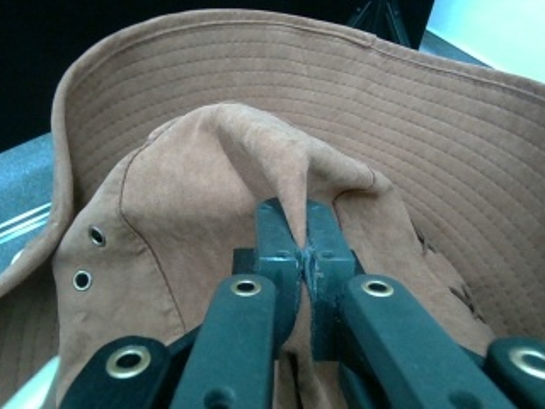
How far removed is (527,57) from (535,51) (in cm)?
3.4

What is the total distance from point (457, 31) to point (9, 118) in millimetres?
1649

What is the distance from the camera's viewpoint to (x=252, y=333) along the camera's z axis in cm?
5.9

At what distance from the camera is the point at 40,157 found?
134.3 centimetres

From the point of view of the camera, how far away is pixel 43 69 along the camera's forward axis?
1.053 meters

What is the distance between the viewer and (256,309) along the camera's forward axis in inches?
2.55

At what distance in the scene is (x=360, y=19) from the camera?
1.458 metres

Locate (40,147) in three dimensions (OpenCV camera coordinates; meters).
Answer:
(-0.887, -0.218, 1.368)

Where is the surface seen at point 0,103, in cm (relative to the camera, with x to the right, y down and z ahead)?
(-80.1, -29.9, 104.9)

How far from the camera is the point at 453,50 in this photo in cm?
155.0

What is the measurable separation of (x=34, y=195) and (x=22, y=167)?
15.5 cm

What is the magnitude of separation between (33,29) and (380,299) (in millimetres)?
1214

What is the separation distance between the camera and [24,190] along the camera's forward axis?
4.127ft

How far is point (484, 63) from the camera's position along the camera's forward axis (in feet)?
4.832

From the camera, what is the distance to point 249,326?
0.061 m

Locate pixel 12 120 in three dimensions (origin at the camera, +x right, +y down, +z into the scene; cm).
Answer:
(-80.6, -26.2, 110.6)
